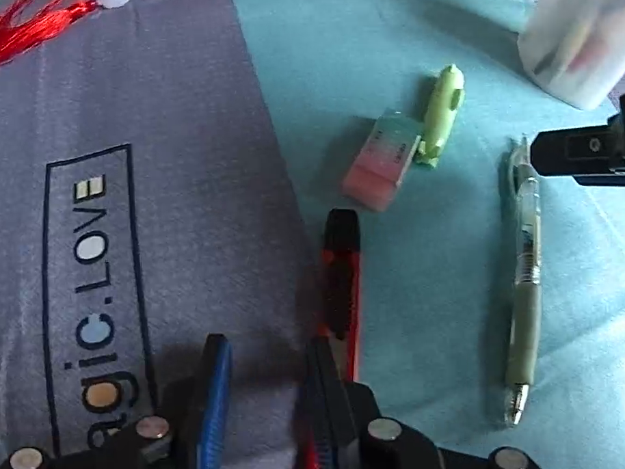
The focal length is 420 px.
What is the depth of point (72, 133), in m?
0.170
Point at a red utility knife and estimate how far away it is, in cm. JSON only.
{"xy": [342, 289], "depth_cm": 14.2}
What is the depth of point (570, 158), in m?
0.133
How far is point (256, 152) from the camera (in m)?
0.171
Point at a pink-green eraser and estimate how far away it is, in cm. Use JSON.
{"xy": [383, 169], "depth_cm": 16.0}
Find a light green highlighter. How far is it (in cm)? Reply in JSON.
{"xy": [442, 115], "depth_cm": 17.4}
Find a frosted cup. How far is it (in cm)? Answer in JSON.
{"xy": [592, 36], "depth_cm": 16.2}
